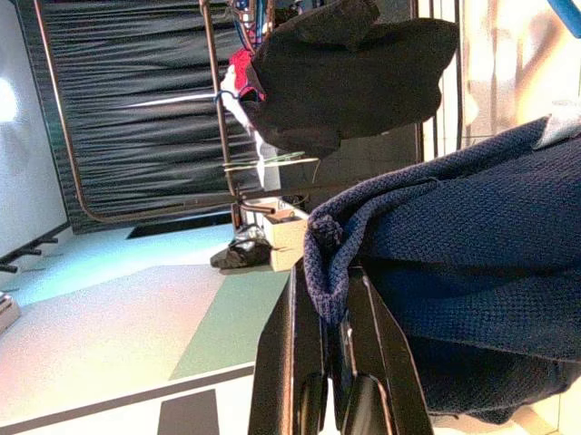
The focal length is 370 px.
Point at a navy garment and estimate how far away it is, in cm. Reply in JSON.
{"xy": [467, 236], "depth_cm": 8.7}
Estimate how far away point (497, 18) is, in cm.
103.1
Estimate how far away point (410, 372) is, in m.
0.066
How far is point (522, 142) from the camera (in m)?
0.100
